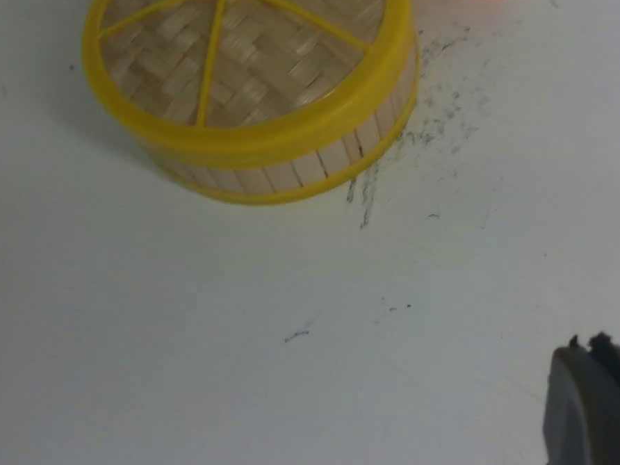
### camera to the spot at (x=462, y=37) distance pls
(in inches) A rough figure will do.
18

### how far apart the spot at (x=197, y=317) and the basket at (x=295, y=172)
(in inches) A rough figure will do.
5

### depth of the spot at (x=197, y=317)
(in inches) A rough figure will do.
17

### What depth does the camera see the basket at (x=295, y=172) at in inches? A rough figure will do.
16

### Depth to the spot at (x=470, y=413), please. (in inches) A rough figure will do.
14

